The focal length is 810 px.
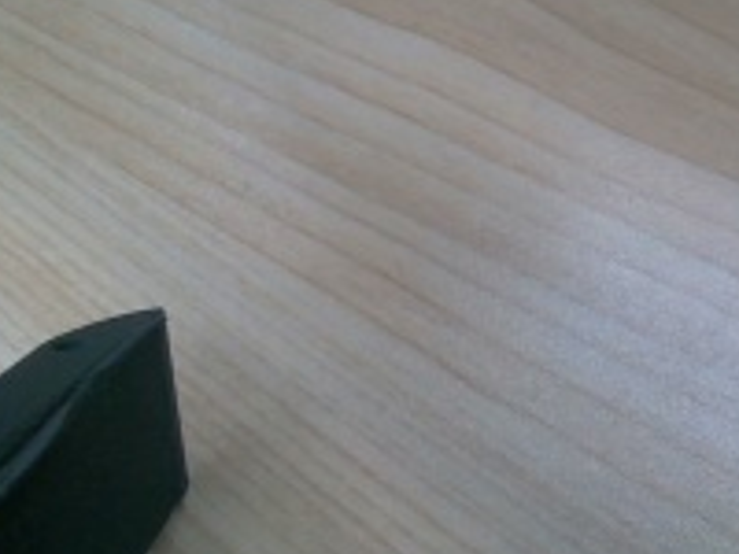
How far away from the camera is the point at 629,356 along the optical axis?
0.133 meters

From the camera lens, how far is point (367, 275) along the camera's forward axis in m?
0.148

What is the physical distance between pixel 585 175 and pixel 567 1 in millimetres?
45

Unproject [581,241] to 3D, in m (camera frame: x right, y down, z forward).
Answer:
(0.039, -0.006, 0.144)

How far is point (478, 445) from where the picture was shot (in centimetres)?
13.1

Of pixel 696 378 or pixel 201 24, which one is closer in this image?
pixel 696 378

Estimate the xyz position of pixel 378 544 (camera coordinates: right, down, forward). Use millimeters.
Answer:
(2, 42, 127)

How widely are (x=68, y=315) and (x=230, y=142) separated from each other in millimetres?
45

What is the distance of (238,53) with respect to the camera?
176 millimetres

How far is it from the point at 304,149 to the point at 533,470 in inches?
3.04

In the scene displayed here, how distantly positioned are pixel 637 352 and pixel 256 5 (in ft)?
0.368

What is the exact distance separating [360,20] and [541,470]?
104mm

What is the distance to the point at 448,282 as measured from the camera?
5.70 inches

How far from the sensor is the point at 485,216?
0.491 feet

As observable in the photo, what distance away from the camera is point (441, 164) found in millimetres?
156

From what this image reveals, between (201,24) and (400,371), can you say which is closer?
(400,371)

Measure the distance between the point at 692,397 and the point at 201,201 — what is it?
3.85 inches

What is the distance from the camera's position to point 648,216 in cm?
14.5

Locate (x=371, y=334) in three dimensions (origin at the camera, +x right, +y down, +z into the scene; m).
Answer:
(0.001, 0.010, 0.143)

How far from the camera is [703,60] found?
15.9cm
